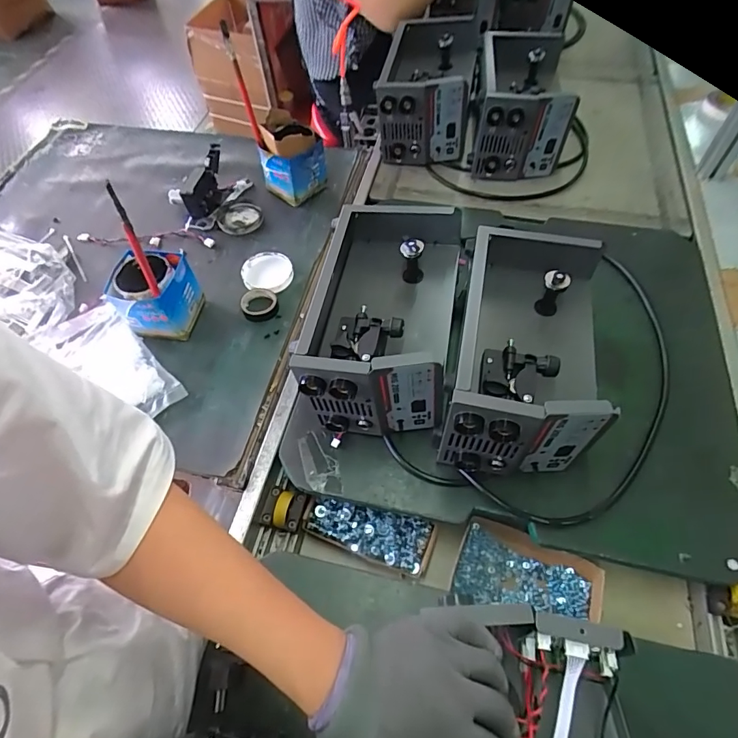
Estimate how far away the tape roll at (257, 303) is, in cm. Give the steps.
Opposite edges: (240, 305), (278, 305)
Actual span ≈ 6.4 cm
Apparent span = 278 − 240 = 38 px
Focal length ≈ 460 px
Depth = focal length × actual span ÷ apparent span = 460 × 6.4 ÷ 38 = 77.5 cm
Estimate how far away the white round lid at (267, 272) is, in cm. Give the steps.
Opposite edges: (240, 272), (294, 272)
Actual span ≈ 9.3 cm
Apparent span = 294 − 240 = 54 px
Depth = focal length × actual span ÷ apparent span = 460 × 9.3 ÷ 54 = 79.2 cm
